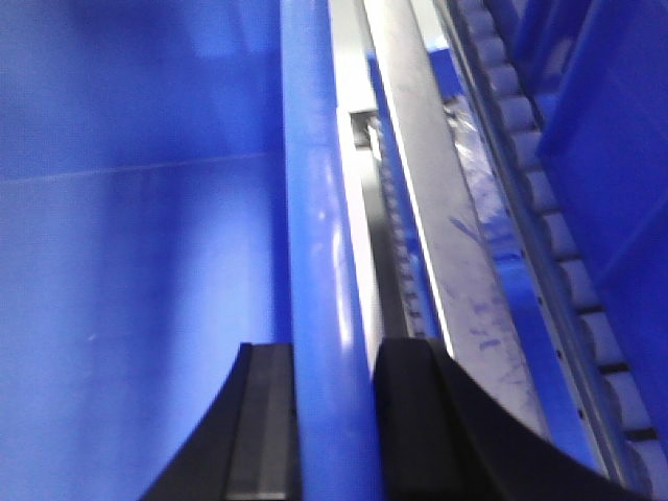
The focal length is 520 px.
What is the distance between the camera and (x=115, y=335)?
28.9cm

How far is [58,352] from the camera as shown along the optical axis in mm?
285

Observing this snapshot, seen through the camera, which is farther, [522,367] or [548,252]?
[548,252]

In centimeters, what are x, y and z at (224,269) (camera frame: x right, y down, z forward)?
(-6.4, 2.0, 30.0)

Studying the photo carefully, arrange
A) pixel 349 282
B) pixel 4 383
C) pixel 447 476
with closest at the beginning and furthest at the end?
pixel 447 476
pixel 349 282
pixel 4 383

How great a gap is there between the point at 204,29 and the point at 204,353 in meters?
0.165

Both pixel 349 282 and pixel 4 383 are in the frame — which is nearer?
pixel 349 282

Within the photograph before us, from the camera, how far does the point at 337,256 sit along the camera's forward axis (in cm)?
11.4

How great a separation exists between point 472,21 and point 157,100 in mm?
323

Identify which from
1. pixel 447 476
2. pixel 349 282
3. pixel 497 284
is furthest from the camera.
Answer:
pixel 497 284

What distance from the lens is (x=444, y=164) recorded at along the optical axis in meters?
0.335

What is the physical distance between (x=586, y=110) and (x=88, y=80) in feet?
0.897

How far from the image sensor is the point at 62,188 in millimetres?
327

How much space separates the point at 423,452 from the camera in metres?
0.081

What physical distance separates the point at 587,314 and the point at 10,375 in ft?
1.093

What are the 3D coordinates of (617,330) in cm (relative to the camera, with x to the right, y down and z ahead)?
(16.4, 5.5, 30.2)

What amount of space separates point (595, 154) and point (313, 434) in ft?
0.903

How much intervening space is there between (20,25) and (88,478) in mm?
218

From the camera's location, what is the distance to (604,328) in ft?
1.022

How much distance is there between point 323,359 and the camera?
0.313ft

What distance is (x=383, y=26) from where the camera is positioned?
397 millimetres

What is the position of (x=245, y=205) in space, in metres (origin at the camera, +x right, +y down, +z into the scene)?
(-0.054, -0.018, 0.313)

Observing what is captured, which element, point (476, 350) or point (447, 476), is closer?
point (447, 476)
